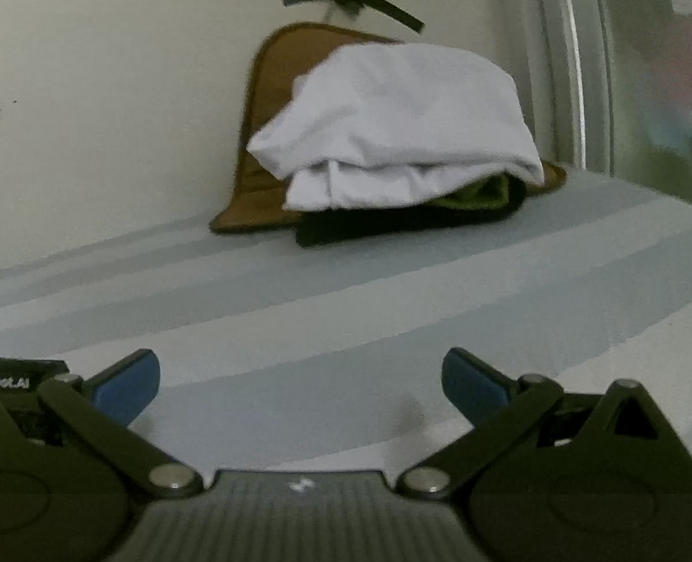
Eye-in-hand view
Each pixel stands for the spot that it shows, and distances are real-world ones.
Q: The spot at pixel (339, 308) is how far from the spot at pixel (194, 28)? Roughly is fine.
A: 35 centimetres
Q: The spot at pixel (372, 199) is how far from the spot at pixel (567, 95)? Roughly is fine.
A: 34 centimetres
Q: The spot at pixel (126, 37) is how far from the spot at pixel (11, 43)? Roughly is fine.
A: 15 centimetres
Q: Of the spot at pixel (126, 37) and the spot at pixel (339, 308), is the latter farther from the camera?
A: No
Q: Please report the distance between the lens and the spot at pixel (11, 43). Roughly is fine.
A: 31 centimetres
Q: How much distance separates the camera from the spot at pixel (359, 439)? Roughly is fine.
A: 16 centimetres
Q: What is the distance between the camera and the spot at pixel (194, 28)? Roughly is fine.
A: 38 centimetres
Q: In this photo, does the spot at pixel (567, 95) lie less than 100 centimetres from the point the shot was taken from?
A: Yes
